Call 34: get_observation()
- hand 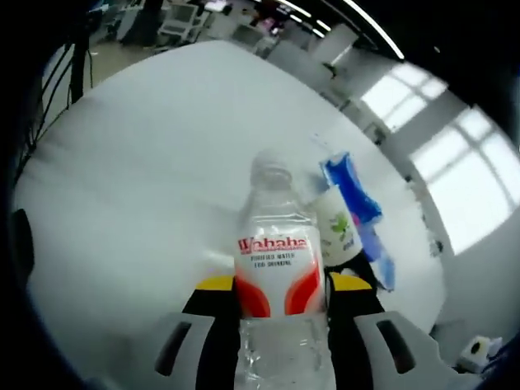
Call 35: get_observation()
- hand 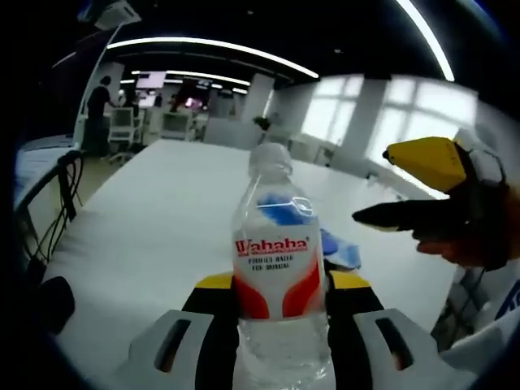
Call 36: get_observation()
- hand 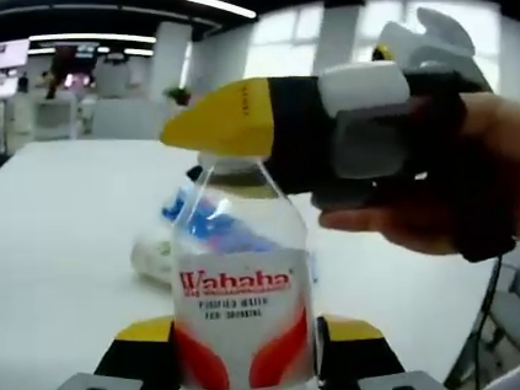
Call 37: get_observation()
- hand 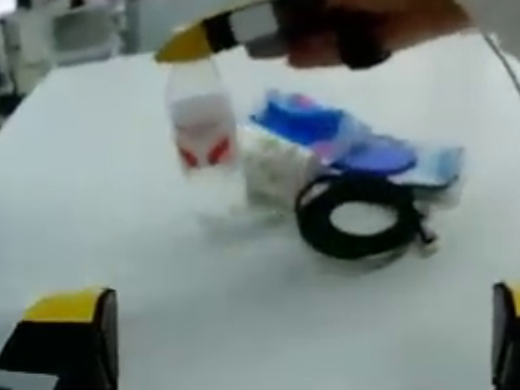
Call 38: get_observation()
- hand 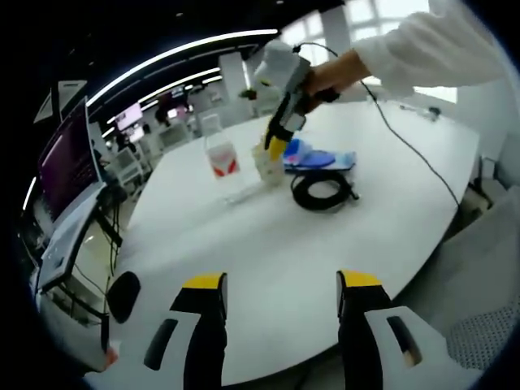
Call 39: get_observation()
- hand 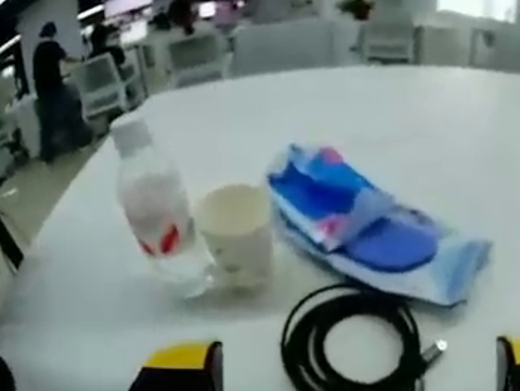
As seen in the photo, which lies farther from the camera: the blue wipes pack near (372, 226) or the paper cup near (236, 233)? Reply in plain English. The blue wipes pack.
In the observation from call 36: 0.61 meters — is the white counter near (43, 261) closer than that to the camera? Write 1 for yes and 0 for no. 1
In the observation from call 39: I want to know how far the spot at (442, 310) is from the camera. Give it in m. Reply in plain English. It's roughly 0.230 meters from the lens.
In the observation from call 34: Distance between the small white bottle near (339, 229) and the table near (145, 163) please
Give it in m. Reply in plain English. ~0.234 meters
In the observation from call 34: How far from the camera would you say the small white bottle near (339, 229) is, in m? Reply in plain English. It's roughly 0.187 meters from the lens.
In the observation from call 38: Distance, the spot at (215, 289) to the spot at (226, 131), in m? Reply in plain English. Approximately 1.027 meters.
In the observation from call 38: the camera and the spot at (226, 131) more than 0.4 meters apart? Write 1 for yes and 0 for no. 1
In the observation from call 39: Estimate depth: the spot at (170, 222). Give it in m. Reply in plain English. I'd estimate 0.251 meters.
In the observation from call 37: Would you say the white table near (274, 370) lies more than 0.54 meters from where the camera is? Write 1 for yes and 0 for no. 0
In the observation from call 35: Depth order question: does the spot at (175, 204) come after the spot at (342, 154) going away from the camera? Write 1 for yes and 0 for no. 0
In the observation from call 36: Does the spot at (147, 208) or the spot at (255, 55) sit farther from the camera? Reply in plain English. Probably the spot at (255, 55).
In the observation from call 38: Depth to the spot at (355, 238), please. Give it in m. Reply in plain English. I'd estimate 0.226 meters.
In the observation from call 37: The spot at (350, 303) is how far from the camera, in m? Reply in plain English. It's roughly 0.272 meters from the lens.
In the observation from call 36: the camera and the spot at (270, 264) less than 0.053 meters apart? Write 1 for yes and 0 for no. 0
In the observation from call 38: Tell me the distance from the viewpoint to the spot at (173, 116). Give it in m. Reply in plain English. Around 2.586 meters.
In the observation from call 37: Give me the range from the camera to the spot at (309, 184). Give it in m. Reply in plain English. It's 0.375 meters away.
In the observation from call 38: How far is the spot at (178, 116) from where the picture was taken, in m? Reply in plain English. The depth is 2.628 meters.
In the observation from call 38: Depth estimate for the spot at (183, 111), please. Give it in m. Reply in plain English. Somewhere near 2.628 meters.
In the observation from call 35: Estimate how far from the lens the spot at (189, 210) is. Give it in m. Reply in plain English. That's 0.343 meters.
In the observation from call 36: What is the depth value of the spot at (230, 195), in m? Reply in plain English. The spot at (230, 195) sits about 0.098 meters away.
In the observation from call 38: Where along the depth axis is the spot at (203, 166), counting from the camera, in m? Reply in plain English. Roughly 0.561 meters.
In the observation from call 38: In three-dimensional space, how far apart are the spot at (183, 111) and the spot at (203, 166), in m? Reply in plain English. It comes to 3.040 meters.
